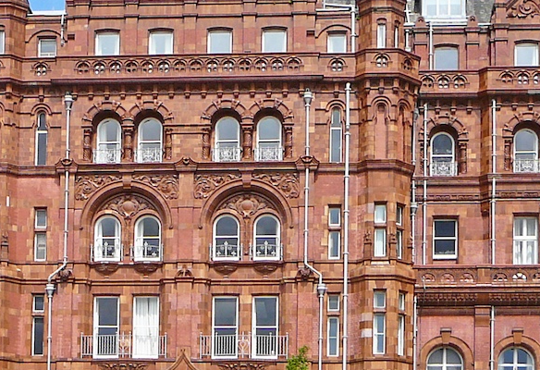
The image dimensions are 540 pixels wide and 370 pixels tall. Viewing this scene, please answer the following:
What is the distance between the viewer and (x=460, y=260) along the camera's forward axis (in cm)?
7641

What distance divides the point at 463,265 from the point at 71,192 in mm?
18155

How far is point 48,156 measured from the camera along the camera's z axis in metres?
76.3

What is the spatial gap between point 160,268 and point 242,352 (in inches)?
213

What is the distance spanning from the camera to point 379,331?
72541 mm

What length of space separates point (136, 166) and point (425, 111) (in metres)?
13.8

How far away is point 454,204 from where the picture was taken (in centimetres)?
7704

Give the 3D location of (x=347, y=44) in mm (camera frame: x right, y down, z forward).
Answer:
(3530, -6408, 76381)

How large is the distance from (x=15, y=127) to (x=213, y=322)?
12858 mm

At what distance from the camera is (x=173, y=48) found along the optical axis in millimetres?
77317

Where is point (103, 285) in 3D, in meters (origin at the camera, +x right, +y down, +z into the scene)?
(-7.56, 4.54, 75.06)

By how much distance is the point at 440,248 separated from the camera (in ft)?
253

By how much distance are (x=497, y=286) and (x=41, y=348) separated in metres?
20.7

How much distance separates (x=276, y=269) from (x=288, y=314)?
2.18m

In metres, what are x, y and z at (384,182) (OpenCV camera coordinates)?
(5.07, -0.10, 74.05)

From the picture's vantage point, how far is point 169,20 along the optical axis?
7754 cm

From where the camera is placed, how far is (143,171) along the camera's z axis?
75622 mm

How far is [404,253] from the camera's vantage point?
74.6 metres
